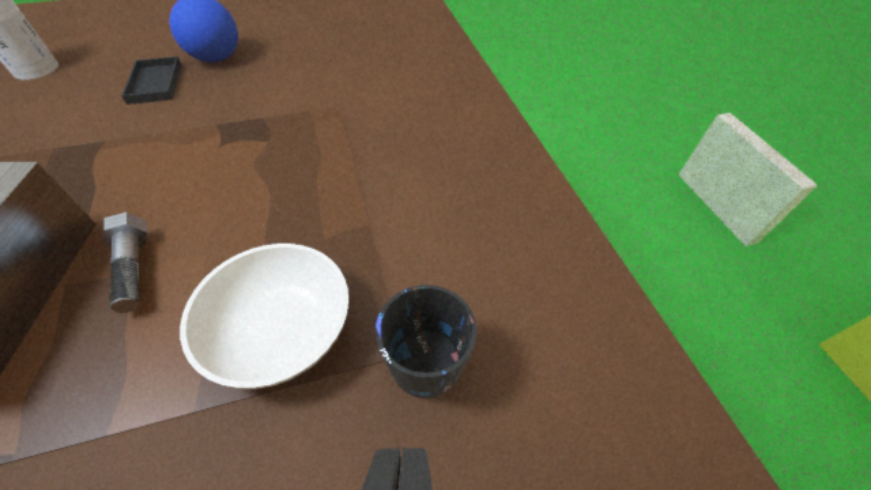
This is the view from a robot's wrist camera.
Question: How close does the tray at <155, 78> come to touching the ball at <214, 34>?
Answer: approximately 1.2 centimetres

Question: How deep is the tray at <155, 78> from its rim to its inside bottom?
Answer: approximately 0.8 centimetres

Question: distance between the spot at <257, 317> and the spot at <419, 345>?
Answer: approximately 11.0 centimetres

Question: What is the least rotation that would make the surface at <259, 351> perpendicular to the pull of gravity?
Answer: approximately 0°

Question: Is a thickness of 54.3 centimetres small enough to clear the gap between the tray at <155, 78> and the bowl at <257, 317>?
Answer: no

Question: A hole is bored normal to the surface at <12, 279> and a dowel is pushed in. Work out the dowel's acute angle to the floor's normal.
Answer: approximately 90°

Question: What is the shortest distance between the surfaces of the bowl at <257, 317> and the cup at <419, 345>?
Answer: approximately 2.5 centimetres

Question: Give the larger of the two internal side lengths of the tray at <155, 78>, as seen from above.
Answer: approximately 6.9 centimetres

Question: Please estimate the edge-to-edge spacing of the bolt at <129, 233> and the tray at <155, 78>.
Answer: approximately 18.8 centimetres

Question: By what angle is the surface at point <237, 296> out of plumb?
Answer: approximately 48°

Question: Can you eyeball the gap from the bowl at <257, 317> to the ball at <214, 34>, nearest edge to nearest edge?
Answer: approximately 29.9 centimetres

